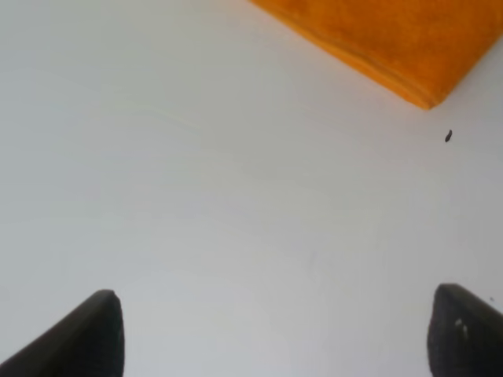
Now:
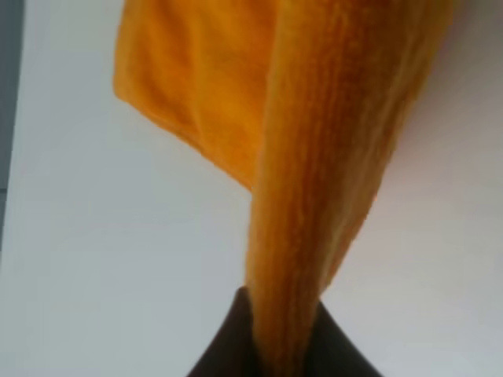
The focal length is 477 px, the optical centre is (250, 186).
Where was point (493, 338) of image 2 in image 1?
[305, 173]
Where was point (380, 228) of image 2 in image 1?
[237, 77]
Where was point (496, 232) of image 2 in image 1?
[323, 88]
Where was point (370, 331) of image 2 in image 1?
[211, 166]
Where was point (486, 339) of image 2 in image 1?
[299, 173]
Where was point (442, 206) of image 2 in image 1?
[289, 64]
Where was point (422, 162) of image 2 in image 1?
[281, 25]
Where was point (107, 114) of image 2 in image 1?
out of view
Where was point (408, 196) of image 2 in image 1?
[265, 53]
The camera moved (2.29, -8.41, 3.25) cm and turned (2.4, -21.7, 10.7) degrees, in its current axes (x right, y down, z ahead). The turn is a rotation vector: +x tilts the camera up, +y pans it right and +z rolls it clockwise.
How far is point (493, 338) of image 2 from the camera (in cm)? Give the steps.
In image 1: (305, 173)
Lens distortion: small
With the camera's turn undone = (305, 173) rotated by (-2.4, 21.7, -10.7) degrees = (503, 163)
Shift in y = 163 - 338 = -175 px
Pixels from centre = 163 - 186 = -23 px
Depth = (focal length · move down - pixels from centre · move ahead) / shift = (477 · (-8.41) - (-23) · 3.25) / (-175) = (-4011.57 - (-74.75)) / (-175) = -3936.82 / (-175) = 22.5 cm
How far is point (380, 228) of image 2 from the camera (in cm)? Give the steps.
In image 1: (237, 77)
Lens distortion: small
With the camera's turn undone = (237, 77) rotated by (-2.4, 21.7, -10.7) degrees = (403, 79)
Shift in y = 79 - 228 = -149 px
Pixels from centre = 79 - 186 = -107 px
Depth = (focal length · move down - pixels from centre · move ahead) / shift = (477 · (-8.41) - (-107) · 3.25) / (-149) = (-4011.57 - (-347.75)) / (-149) = -3663.82 / (-149) = 24.6 cm
